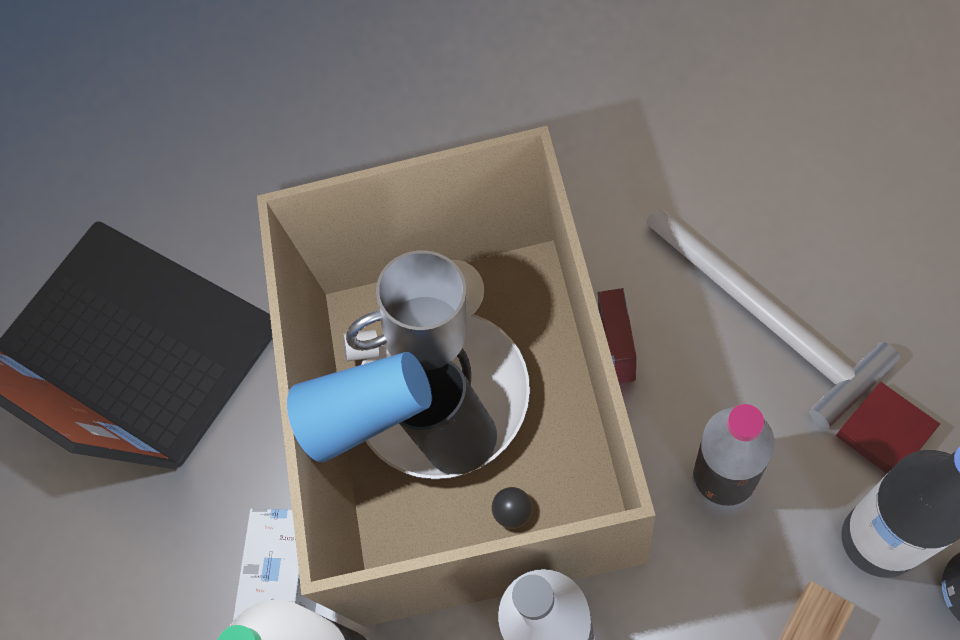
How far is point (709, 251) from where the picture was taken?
1094 millimetres

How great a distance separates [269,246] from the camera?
3.091 ft

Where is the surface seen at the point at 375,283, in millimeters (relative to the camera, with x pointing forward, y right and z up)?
(1158, -126, 44)

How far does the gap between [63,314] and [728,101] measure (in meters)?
0.867

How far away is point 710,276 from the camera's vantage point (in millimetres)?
1092

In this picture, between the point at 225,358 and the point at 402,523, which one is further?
the point at 225,358

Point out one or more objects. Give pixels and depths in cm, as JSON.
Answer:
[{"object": "box", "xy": [887, 428], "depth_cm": 98.9}]

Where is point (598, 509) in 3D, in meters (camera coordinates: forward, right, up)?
(1.012, 0.125, -0.200)

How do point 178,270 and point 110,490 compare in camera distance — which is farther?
point 178,270

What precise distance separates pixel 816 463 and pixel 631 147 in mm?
441

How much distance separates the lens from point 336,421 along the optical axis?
85.0 cm

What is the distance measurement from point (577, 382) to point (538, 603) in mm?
409

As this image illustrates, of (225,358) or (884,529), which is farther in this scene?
(225,358)

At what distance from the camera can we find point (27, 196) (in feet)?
4.215

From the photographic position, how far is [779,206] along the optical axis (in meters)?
1.133

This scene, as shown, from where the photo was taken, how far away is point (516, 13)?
130.4 cm

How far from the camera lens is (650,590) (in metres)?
0.975

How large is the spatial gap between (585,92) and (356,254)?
380mm
